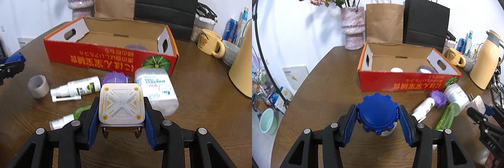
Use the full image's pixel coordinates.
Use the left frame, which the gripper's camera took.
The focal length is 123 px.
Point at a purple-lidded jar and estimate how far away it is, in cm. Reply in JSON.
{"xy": [113, 77], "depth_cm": 23.7}
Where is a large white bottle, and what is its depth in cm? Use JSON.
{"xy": [155, 89], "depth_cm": 18.6}
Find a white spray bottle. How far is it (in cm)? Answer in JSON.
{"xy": [81, 86], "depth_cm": 20.9}
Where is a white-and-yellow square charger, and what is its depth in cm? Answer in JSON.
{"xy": [121, 99], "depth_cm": 10.4}
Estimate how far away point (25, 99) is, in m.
0.197
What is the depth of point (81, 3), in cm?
48.9
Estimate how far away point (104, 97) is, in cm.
10.4
